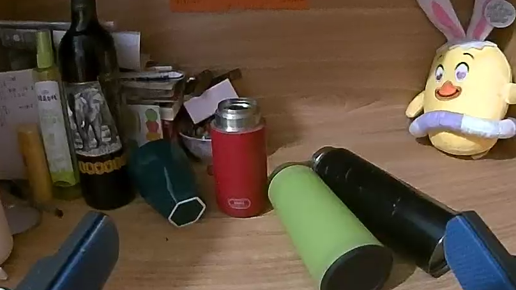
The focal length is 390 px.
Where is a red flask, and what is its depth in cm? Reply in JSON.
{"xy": [237, 126], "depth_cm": 40.6}
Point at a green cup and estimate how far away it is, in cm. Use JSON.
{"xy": [347, 262], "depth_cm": 28.3}
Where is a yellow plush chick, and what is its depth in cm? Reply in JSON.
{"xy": [465, 101], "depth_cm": 51.7}
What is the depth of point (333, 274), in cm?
28.2
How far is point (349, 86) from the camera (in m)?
0.644
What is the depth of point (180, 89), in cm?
51.0
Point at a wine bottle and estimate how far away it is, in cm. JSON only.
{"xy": [89, 66], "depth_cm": 38.8}
